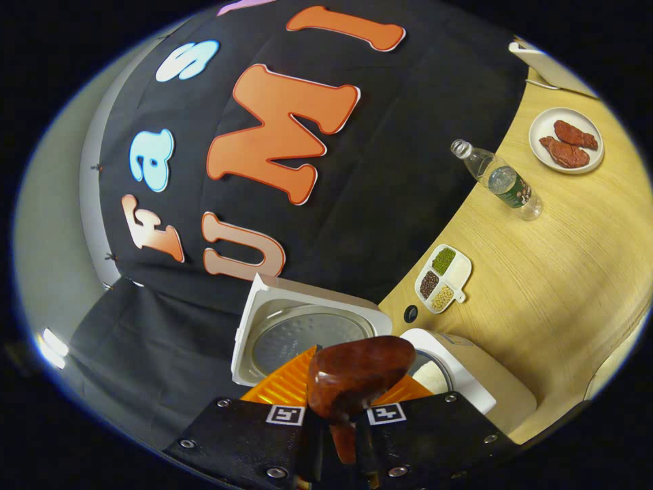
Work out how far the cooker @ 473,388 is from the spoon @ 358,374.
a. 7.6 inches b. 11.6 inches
a. 7.6 inches
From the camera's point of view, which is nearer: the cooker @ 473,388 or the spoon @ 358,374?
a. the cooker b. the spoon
b. the spoon
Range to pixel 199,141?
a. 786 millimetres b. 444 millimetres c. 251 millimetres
b. 444 millimetres
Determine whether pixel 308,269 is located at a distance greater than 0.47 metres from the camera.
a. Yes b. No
a. Yes
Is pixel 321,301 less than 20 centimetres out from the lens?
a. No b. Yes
a. No
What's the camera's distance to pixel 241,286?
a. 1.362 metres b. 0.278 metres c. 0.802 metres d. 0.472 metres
c. 0.802 metres
